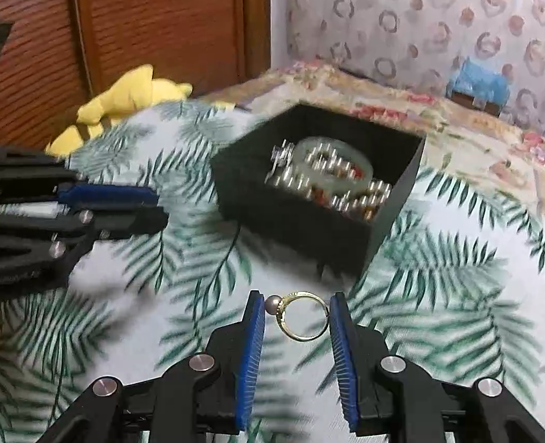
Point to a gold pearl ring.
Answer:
(302, 316)

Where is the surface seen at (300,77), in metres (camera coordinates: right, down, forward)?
(0.114, -0.614, 1.276)

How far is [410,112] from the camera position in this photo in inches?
42.73

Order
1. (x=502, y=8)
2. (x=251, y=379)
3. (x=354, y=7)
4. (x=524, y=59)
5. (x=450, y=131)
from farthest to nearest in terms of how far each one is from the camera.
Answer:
(x=354, y=7) → (x=524, y=59) → (x=502, y=8) → (x=450, y=131) → (x=251, y=379)

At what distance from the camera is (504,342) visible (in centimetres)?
16.0

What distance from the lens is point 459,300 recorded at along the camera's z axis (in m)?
0.189

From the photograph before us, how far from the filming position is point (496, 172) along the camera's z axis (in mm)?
795

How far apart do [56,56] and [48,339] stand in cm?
89.3

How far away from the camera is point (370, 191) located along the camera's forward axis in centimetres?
25.2

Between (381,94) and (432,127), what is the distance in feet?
1.016

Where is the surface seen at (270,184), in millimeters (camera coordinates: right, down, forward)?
(-2, -23, 202)

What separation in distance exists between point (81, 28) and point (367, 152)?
0.907 meters

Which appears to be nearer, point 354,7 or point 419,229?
point 419,229

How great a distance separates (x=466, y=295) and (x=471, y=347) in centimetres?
4.2

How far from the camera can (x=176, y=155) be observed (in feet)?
1.138

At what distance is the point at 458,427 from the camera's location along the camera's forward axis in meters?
0.060

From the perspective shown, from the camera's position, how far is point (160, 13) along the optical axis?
88.1cm
